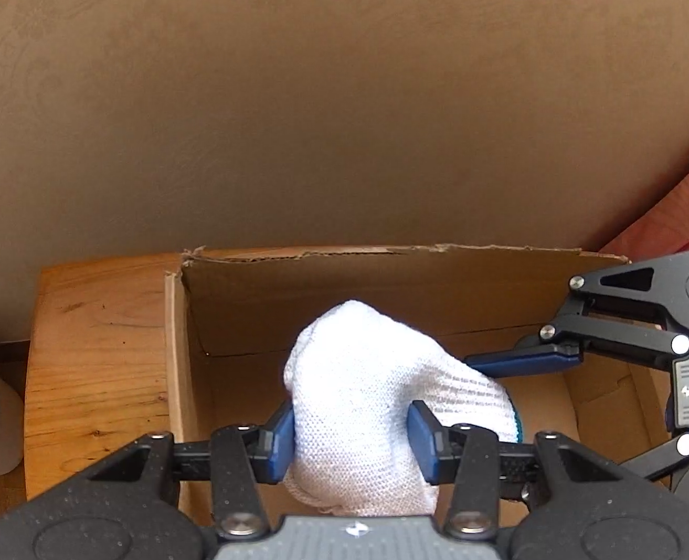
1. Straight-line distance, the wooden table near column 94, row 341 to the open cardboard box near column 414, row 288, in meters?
About 0.215 meters.
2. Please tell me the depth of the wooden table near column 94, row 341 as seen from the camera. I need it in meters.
Somewhere near 0.228 meters.
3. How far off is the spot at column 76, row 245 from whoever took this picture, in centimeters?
That's 44.1 centimeters.
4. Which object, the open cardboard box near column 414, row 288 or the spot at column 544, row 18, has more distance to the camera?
That's the spot at column 544, row 18.
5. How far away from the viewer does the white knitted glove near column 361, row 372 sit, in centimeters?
It's about 14.7 centimeters away.
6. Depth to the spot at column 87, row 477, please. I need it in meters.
Roughly 0.061 meters.
